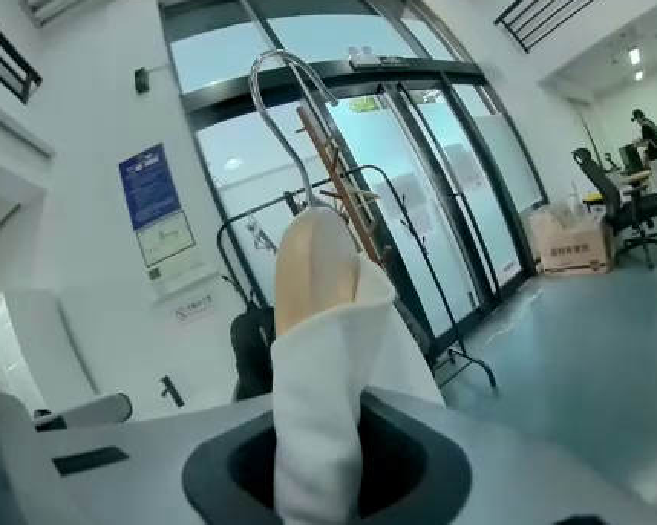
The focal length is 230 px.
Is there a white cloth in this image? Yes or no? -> yes
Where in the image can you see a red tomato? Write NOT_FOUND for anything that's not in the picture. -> NOT_FOUND
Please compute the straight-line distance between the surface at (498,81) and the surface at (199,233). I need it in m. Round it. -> around 3.8 metres
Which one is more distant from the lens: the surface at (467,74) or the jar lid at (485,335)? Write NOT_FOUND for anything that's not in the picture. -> NOT_FOUND
